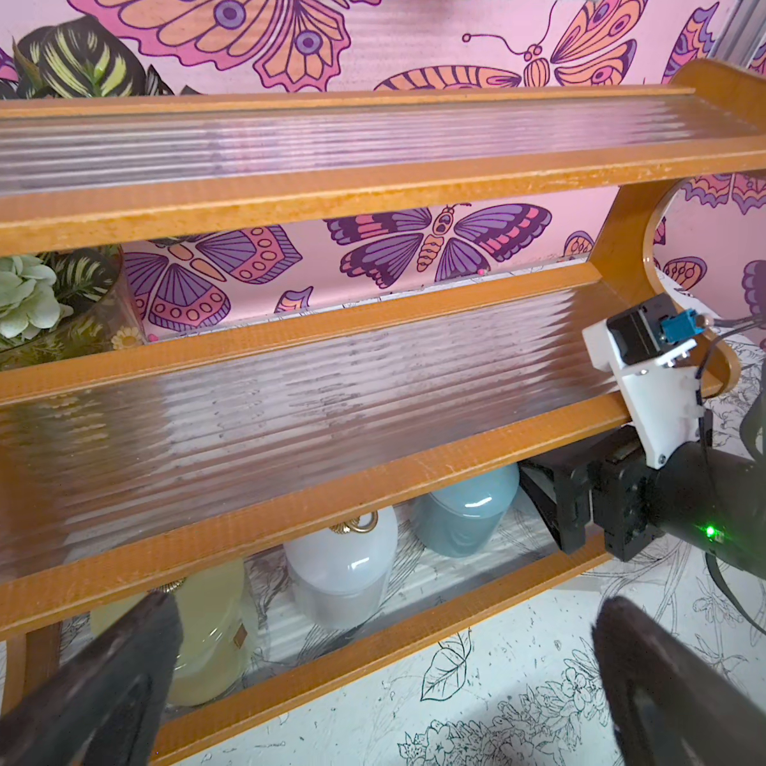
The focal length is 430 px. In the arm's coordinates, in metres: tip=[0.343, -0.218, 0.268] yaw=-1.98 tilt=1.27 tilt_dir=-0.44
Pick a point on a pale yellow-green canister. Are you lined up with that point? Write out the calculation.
Pale yellow-green canister: at (211, 637)
Where the gripper would land if lowered straight down: (364, 719)
Error right in the picture: about -0.080 m
Error up in the picture: about 0.039 m
Picture right, in the arm's axes = (cos(yaw), sin(yaw)) = (cos(-1.98), sin(-1.98)) = (-0.398, -0.917)
Picture up, in the arm's axes = (-sin(yaw), cos(yaw)) = (0.917, -0.398)
Move = error right * picture right + error up * picture up = -0.080 * (-0.398, -0.917) + 0.039 * (0.917, -0.398) = (0.068, 0.058) m
New position = tip + move = (0.343, -0.218) + (0.068, 0.058) = (0.411, -0.160) m
Length of the move = sqrt(0.068^2 + 0.058^2) = 0.089 m
Lined up (within 0.02 m)? 0.089 >= 0.02, so no
